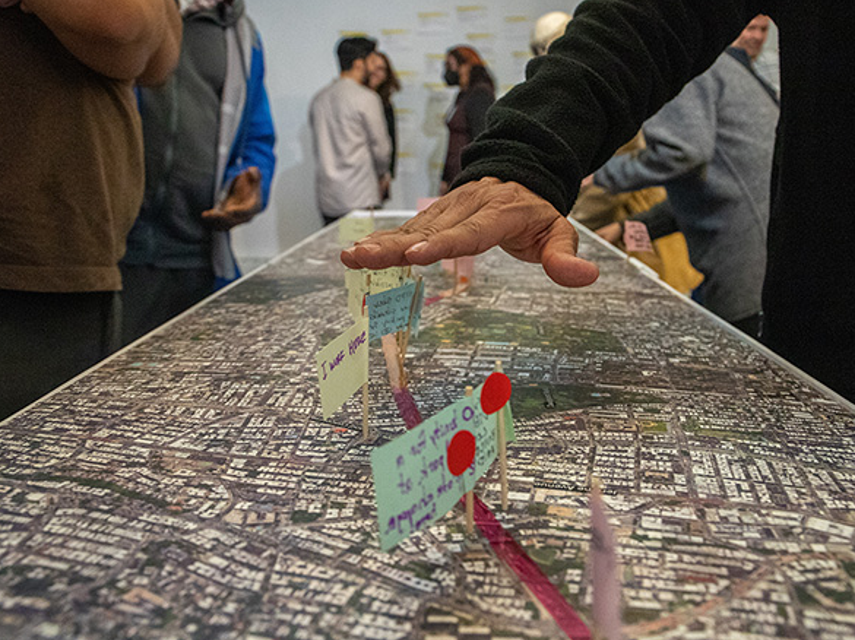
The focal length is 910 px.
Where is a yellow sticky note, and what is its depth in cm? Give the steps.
Pixel: (344, 366)
Opposite edges: (325, 415), (363, 319)
Span in pixels = sqrt((363 - 325)^2 + (415 - 319)^2) = 103 px
Real span ≈ 7.7 cm
Depth = focal length * real span / span in pixels = 910 * 7.7 / 103 = 68.0 cm
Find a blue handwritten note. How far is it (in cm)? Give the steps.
Pixel: (427, 469)
Opposite edges: (377, 528), (481, 386)
Span in pixels = sqrt((481 - 377)^2 + (528 - 386)^2) = 176 px
Real span ≈ 10.1 cm
Depth = focal length * real span / span in pixels = 910 * 10.1 / 176 = 52.2 cm
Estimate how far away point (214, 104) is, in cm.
167.7
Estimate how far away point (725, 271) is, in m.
1.833
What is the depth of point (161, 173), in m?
1.587
